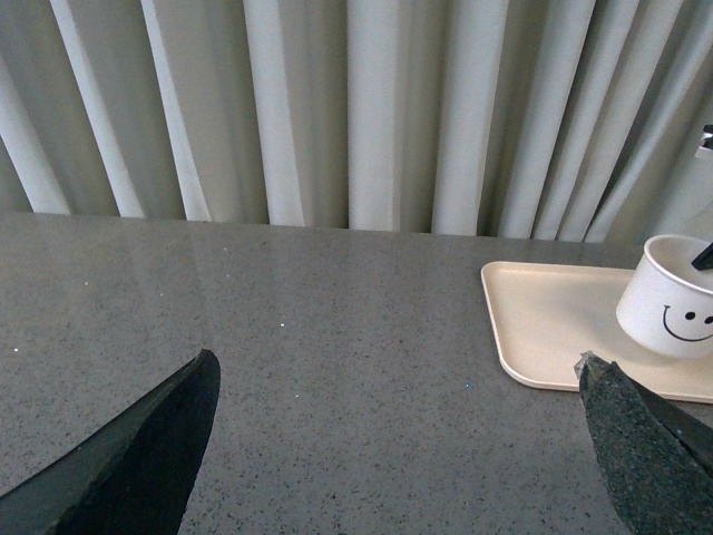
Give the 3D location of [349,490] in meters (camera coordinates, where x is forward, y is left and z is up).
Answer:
(0.328, 0.005, -0.160)

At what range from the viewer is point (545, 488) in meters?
0.332

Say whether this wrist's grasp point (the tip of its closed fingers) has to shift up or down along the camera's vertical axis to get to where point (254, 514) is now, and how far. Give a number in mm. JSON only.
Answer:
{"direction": "down", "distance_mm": 148}

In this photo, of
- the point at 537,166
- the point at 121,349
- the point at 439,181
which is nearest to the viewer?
the point at 121,349

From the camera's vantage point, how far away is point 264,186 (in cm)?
71.2

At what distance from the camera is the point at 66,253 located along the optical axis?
2.104ft

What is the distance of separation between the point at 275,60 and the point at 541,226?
1.475 feet

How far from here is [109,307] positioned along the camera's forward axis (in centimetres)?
52.6

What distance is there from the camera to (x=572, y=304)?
53.6 cm

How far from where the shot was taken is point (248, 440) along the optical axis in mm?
364

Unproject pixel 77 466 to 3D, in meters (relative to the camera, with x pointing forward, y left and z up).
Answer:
(0.064, 0.041, -0.028)

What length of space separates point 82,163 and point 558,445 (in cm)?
78.1

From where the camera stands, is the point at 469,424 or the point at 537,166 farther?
the point at 537,166

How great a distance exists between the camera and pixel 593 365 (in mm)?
95

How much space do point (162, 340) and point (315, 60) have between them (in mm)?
406

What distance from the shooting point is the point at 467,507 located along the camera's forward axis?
31.9cm

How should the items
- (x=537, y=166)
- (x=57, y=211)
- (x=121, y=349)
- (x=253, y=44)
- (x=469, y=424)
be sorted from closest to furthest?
1. (x=469, y=424)
2. (x=121, y=349)
3. (x=253, y=44)
4. (x=537, y=166)
5. (x=57, y=211)

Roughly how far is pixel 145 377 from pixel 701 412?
1.685ft

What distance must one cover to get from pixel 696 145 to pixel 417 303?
439 mm

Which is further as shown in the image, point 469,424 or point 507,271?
point 507,271

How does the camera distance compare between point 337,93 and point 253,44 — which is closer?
point 253,44

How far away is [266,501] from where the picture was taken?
320 mm

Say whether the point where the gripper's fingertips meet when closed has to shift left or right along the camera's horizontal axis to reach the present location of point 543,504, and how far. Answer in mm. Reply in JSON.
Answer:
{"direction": "right", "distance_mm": 128}

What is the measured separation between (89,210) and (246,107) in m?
0.356

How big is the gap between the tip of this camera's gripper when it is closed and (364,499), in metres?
0.263

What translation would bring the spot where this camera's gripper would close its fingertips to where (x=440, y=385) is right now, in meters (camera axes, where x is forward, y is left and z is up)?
(0.319, -0.071, -0.083)

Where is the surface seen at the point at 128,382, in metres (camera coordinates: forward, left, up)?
(0.418, 0.215, -0.103)
